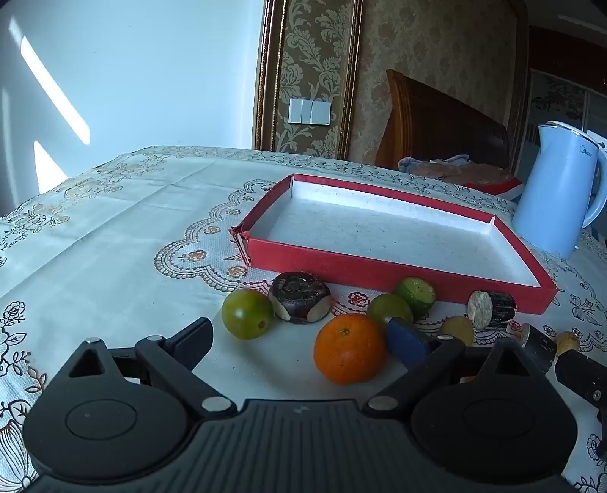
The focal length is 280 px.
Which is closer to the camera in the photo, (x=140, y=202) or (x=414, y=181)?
(x=140, y=202)

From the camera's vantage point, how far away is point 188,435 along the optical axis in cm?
4.8

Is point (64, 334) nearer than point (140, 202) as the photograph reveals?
Yes

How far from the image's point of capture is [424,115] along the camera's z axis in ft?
3.898

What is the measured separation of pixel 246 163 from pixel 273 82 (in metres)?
0.454

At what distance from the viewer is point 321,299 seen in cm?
19.2

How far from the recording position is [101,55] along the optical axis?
53.2cm

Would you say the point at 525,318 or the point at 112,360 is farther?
the point at 525,318

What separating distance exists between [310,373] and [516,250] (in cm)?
30.8

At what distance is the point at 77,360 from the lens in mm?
66

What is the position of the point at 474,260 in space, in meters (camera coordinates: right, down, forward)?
(0.210, 0.010, 0.296)

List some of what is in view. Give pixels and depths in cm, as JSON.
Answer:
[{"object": "red tray", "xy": [379, 271], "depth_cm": 21.9}, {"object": "green fruit", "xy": [389, 308], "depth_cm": 17.8}, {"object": "tablecloth", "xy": [114, 235], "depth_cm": 27.0}, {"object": "orange", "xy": [350, 348], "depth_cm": 14.3}, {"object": "small yellowish fruit", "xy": [457, 329], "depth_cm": 17.3}]

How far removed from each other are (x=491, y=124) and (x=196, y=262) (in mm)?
2461

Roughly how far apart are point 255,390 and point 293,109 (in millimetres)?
946

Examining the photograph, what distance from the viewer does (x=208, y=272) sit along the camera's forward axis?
0.236m

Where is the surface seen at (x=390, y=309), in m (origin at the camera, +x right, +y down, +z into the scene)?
(0.059, 0.037, 0.177)

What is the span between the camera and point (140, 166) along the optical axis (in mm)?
502

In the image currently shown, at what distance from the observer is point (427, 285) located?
20.5 cm
